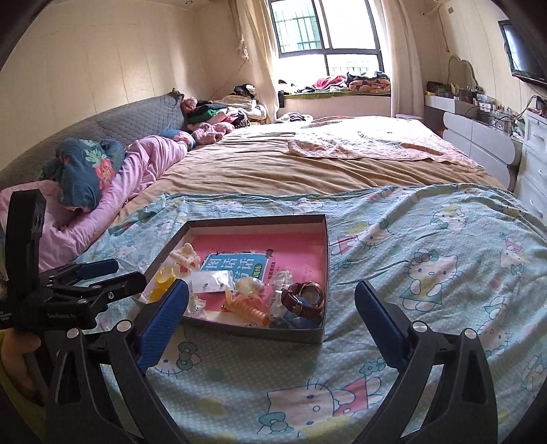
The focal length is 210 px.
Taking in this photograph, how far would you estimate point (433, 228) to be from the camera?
0.31m

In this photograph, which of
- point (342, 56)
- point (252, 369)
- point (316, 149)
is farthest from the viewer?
point (342, 56)

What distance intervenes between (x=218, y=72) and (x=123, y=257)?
9.699 ft

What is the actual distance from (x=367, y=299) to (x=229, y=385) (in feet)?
0.65

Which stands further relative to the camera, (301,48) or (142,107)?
(301,48)

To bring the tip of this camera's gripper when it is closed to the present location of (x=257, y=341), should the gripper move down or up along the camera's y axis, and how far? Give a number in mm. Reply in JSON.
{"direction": "down", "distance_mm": 109}

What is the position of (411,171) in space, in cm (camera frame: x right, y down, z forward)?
(42.9, -16.4, 52.7)

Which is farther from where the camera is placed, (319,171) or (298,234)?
(319,171)

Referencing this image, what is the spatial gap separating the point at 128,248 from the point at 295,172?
1.813 feet

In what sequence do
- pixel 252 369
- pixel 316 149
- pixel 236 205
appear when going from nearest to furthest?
pixel 252 369, pixel 236 205, pixel 316 149

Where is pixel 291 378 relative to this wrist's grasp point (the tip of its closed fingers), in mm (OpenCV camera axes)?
(21, 135, 58)

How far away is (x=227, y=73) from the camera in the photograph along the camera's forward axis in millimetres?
2311

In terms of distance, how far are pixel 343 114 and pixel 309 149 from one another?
2.08m

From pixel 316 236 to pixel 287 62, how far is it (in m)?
3.35

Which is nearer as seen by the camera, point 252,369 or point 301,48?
point 252,369

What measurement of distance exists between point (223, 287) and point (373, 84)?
2868mm

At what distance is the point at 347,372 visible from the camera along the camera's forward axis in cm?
17.9

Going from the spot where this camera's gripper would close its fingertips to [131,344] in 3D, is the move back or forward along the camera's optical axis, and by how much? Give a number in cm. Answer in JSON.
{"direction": "back", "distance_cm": 7.0}

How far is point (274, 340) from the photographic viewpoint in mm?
228

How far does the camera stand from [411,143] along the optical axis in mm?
687

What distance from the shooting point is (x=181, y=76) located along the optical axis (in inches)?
77.42

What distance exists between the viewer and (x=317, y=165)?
2.221 ft

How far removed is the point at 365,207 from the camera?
16.40 inches

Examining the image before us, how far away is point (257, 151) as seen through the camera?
0.98m

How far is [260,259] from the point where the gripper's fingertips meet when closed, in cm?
22.8

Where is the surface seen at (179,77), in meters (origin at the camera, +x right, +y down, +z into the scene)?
(-1.142, -1.849, 1.951)

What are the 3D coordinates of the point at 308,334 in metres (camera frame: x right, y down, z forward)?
(0.041, 0.121, 0.206)
